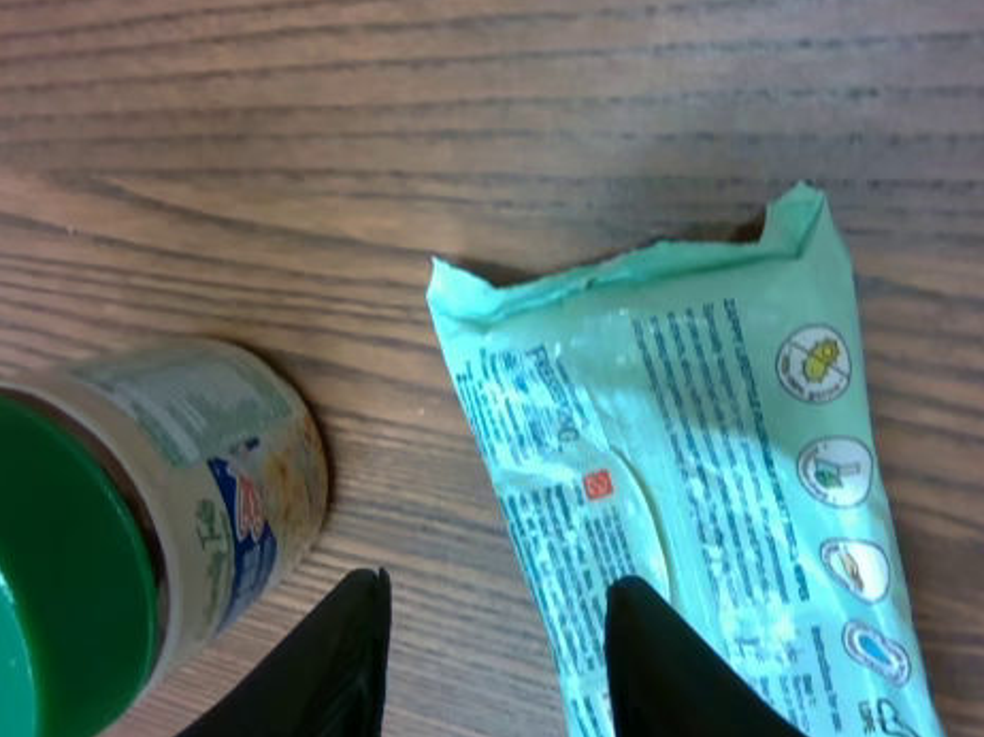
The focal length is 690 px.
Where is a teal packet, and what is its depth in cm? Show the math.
Pixel: (659, 369)
Edge pixels: (511, 536), (876, 460)
Span in pixels = √((876 - 511)² + (536 - 460)²) = 373 px
Real span ≈ 6.9 cm
Depth = focal length × real span / span in pixels = 690 × 6.9 / 373 = 12.8 cm
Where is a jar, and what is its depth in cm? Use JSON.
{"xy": [75, 505], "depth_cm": 10.5}
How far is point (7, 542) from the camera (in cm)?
9.5
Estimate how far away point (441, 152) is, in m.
0.152
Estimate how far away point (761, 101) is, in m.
0.134
